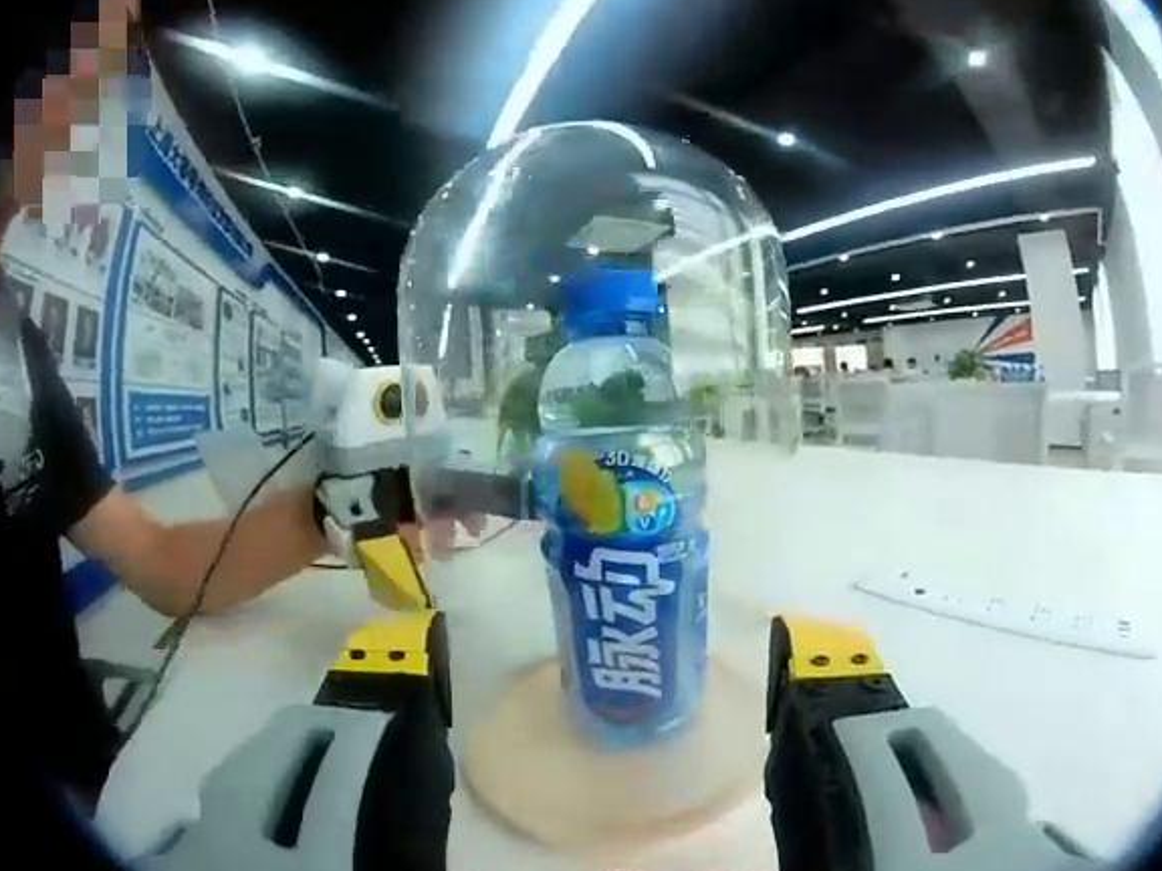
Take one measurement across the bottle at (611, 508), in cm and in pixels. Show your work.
Physical size ≈ 6.0 cm
Endpoints: (539, 512), (702, 505)
Size in pixels = sqrt((702 - 539)^2 + (512 - 505)^2) = 163 px
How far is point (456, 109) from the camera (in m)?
2.14
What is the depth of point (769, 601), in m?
0.31
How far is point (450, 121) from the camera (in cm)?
224.9
